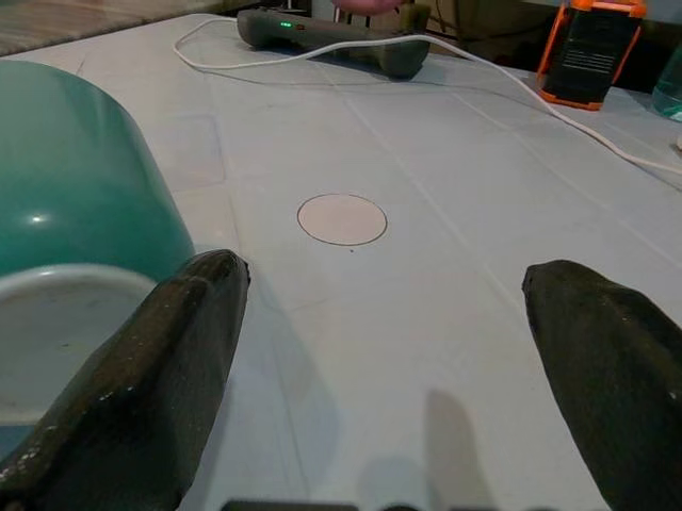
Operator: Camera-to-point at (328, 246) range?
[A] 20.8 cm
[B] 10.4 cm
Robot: [A]
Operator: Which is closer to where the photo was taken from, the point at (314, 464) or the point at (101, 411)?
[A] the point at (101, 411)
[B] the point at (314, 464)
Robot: [A]
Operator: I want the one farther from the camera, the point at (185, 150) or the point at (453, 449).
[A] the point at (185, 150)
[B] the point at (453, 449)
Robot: [A]
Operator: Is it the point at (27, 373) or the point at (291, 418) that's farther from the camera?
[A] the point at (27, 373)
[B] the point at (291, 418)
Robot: [B]
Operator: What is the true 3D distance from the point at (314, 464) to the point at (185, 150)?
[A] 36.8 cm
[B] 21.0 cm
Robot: [B]
